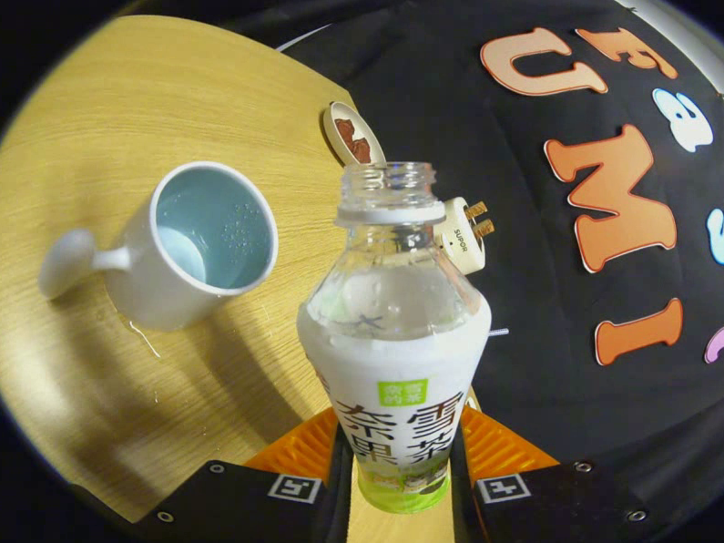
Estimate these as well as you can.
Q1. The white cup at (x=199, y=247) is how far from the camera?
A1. 21.2 cm

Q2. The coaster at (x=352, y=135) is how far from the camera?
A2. 58.3 cm

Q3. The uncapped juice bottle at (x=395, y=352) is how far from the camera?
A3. 6.8 cm

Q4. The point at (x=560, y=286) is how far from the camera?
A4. 58.4 cm

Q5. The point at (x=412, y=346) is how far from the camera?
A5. 6.8 cm

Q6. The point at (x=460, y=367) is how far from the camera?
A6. 7.3 cm

